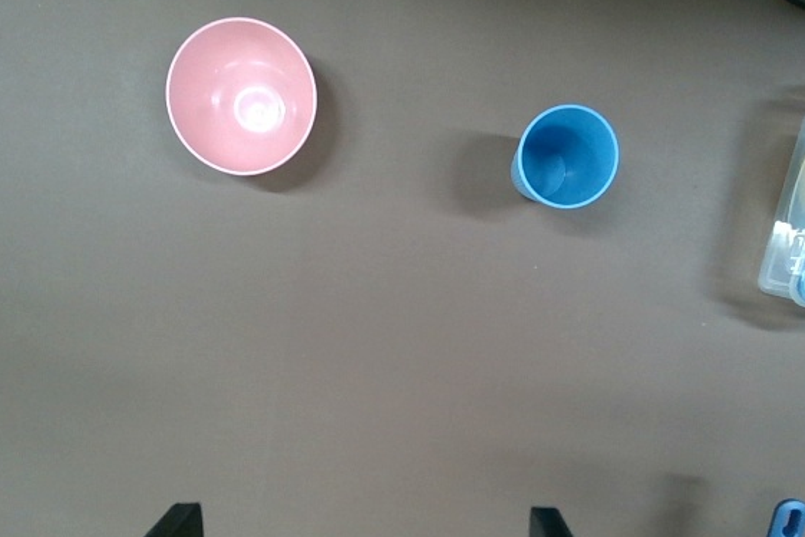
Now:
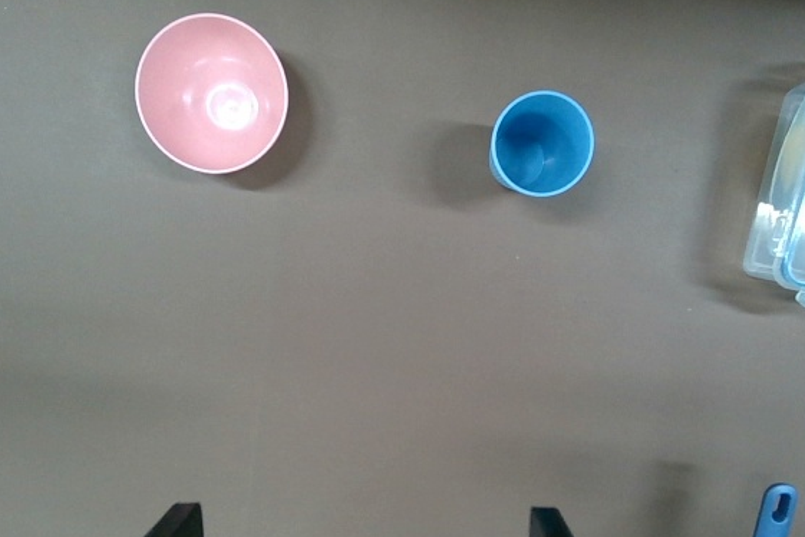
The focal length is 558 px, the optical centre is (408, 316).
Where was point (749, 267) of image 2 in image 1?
[765, 284]
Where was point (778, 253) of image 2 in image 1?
[795, 271]
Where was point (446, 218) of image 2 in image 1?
[467, 227]
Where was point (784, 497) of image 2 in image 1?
[794, 513]
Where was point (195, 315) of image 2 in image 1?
[215, 314]
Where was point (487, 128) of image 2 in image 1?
[511, 139]
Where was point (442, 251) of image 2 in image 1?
[462, 259]
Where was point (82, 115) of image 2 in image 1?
[111, 113]
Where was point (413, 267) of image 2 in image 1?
[433, 274]
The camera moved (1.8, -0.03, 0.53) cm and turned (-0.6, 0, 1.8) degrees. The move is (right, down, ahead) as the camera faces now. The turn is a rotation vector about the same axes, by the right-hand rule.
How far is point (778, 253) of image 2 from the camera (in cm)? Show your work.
In image 1: (795, 271)
Lens distortion: small
Corrected for the turn = (795, 271) rotated by (0.6, 0, -1.8) degrees = (794, 253)
Parallax in x = 794 - 778 = 16 px
Pixels from centre = 794 - 408 = 386 px
Depth = (focal length * move right - pixels from centre * move ahead) / parallax = (558 * 1.8 - 386 * 0.53) / 16 = (1004.4 - 204.58) / 16 = 799.82 / 16 = 50.0 cm
